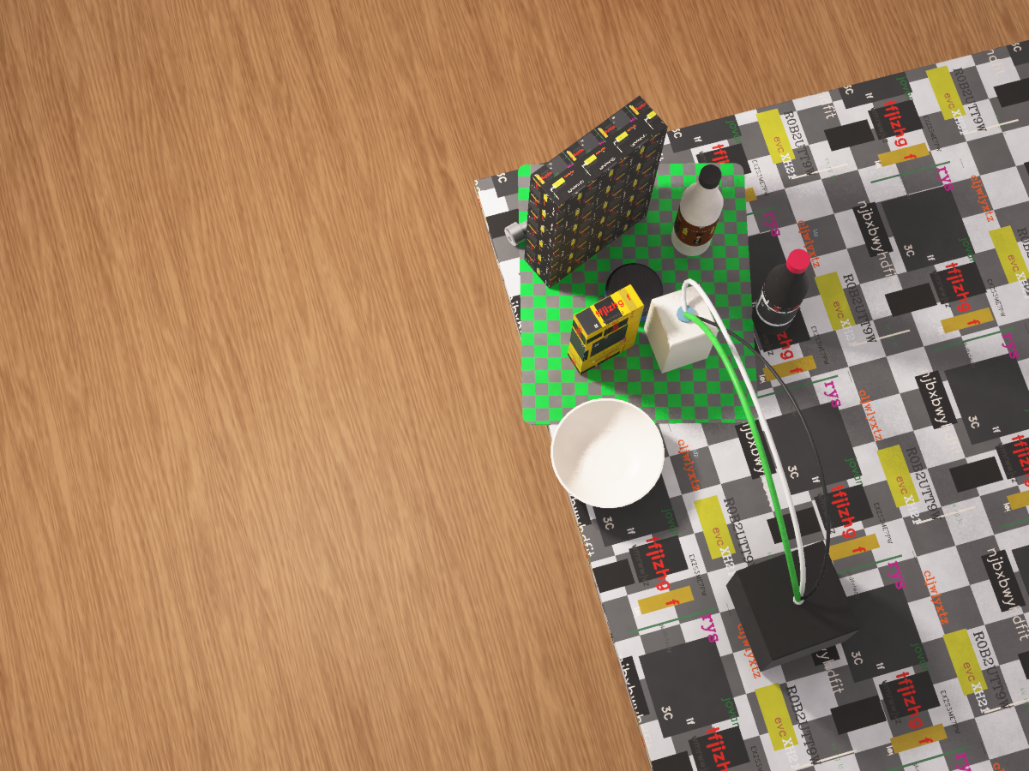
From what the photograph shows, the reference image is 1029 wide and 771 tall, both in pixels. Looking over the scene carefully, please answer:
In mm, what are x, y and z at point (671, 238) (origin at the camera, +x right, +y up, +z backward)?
(236, 221, -2650)

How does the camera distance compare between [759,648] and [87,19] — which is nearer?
[759,648]

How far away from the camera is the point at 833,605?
7.822 feet

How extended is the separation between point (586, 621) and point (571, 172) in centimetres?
127.9

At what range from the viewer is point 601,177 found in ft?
7.723

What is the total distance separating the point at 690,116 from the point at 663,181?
1073mm

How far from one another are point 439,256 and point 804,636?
4.849 ft

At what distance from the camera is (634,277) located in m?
2.598

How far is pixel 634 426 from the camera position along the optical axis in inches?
100.09

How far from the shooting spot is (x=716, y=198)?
8.170 ft

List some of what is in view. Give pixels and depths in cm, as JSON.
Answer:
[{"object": "box", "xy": [604, 329], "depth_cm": 243.6}]

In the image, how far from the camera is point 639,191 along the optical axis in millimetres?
2530

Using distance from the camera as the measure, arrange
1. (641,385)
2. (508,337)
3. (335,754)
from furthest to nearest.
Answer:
(508,337)
(335,754)
(641,385)

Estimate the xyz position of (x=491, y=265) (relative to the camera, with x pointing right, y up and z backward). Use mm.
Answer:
(-46, 246, -3604)

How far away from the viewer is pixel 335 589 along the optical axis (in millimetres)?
3397

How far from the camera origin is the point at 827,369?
2.600 metres

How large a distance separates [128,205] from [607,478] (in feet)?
4.973

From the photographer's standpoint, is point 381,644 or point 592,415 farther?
point 381,644
